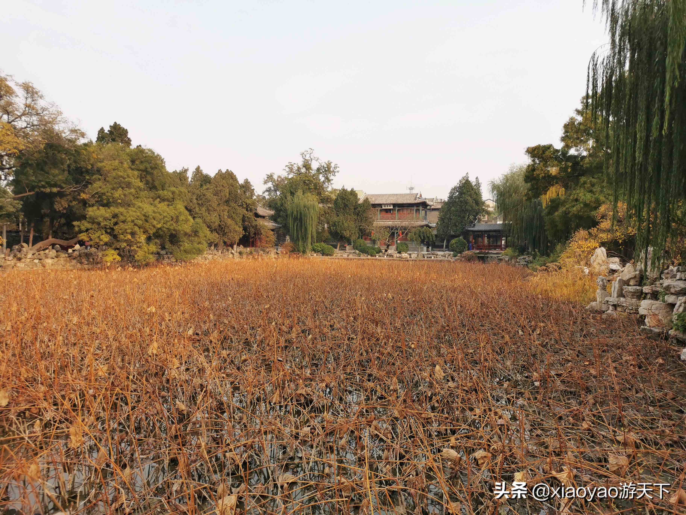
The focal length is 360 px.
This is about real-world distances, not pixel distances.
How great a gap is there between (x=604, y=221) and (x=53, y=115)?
17.6 metres

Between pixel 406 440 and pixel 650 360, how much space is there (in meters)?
3.44

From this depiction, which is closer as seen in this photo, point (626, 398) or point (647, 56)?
point (626, 398)

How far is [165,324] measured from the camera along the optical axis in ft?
16.9

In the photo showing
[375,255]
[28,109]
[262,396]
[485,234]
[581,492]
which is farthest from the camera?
[485,234]

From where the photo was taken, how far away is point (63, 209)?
44.6ft

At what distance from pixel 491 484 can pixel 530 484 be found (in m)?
0.22

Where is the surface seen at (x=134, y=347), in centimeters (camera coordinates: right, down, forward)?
(-241, 104, 420)

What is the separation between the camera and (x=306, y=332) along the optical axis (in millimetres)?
5336

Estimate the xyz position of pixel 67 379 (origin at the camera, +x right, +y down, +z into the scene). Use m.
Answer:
(-2.43, 1.08, 3.20)

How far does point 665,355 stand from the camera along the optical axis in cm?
434

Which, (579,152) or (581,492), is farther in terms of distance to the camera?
(579,152)

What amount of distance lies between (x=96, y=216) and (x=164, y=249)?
507 cm

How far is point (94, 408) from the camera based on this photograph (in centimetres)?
277

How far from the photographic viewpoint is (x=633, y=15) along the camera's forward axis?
4.30m

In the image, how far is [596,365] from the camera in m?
3.74

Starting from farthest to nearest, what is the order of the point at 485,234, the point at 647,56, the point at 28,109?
the point at 485,234, the point at 28,109, the point at 647,56

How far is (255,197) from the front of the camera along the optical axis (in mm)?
27172

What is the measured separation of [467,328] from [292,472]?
3.63 m

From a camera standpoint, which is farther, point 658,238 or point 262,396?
point 658,238

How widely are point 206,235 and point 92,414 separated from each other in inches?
593

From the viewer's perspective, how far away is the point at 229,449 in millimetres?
2443

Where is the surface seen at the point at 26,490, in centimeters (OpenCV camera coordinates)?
(-178, 131, 204)
